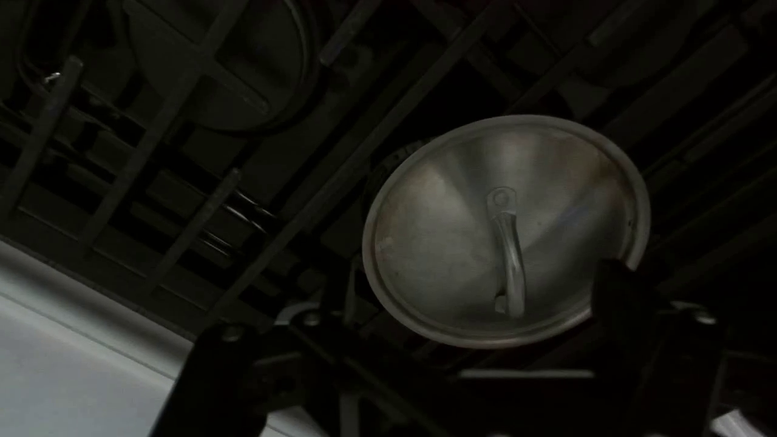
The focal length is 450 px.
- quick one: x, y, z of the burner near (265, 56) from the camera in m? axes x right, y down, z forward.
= (-0.075, -0.099, 0.266)
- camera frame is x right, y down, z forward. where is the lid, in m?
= (0.078, -0.012, 0.284)
